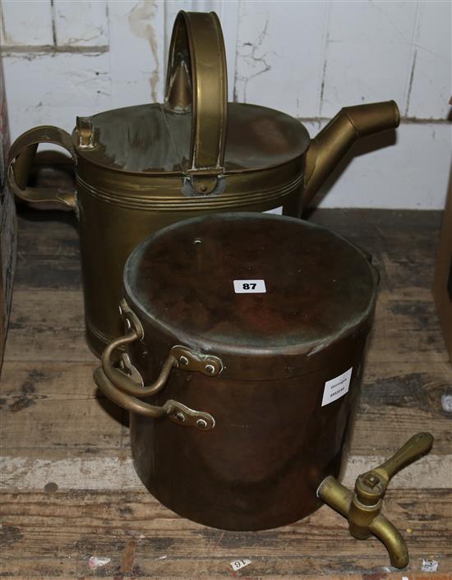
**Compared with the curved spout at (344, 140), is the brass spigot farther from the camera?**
no

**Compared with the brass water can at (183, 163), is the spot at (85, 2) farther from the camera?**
yes

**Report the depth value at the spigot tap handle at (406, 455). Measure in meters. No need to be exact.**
1.5 metres

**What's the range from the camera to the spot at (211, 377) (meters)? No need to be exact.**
1.3 metres

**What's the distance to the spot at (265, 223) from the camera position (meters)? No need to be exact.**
1.5 metres

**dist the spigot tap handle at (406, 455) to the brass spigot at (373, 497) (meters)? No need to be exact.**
0.1 metres

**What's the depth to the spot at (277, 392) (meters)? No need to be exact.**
1.3 metres

